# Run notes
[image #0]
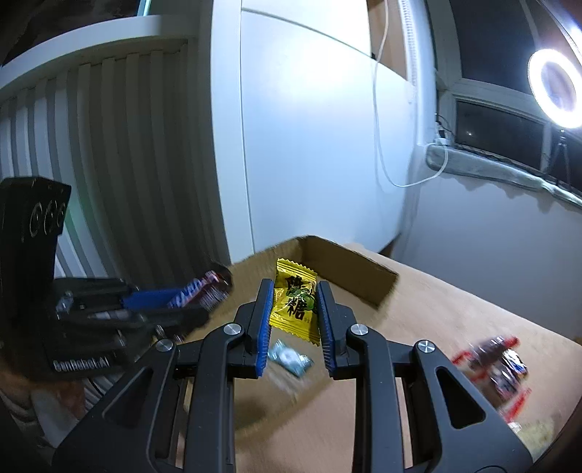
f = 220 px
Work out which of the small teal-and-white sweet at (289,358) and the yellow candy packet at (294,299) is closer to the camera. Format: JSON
{"result": "yellow candy packet"}
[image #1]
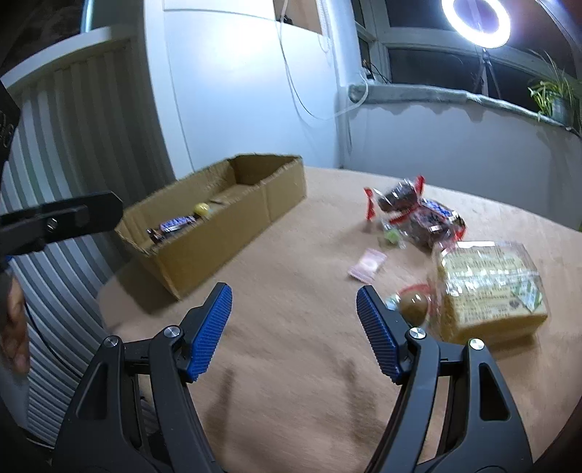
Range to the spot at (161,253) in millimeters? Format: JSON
{"result_mm": 171}
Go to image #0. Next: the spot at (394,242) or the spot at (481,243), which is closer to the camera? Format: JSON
{"result": "spot at (481,243)"}
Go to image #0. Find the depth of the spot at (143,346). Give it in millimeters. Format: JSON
{"result_mm": 94}
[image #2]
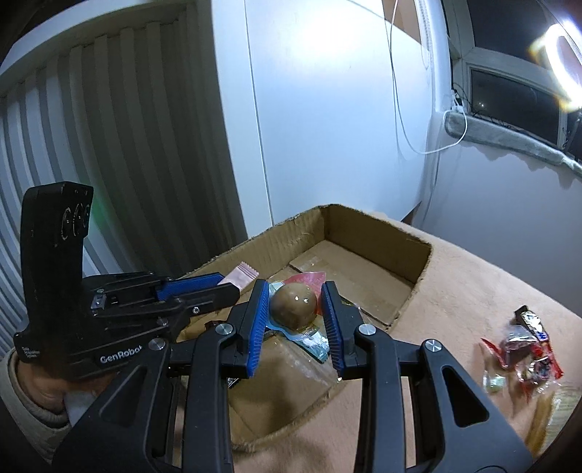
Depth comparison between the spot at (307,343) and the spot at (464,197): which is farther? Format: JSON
{"result": "spot at (464,197)"}
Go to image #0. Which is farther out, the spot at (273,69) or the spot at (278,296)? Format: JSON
{"result": "spot at (273,69)"}
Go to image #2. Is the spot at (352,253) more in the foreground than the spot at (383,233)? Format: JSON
{"result": false}
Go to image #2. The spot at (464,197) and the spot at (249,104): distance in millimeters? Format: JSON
{"result_mm": 709}
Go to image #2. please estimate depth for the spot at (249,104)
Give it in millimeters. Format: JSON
{"result_mm": 192}
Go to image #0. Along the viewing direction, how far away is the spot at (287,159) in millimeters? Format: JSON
{"result_mm": 299}
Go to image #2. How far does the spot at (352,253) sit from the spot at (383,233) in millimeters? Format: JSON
{"result_mm": 62}
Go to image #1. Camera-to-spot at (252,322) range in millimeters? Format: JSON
{"result_mm": 173}
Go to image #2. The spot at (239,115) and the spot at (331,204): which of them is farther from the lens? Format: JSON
{"result": "spot at (331,204)"}
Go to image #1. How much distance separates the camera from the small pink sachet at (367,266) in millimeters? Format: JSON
{"result_mm": 210}
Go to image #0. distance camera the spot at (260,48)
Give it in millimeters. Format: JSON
{"result_mm": 203}
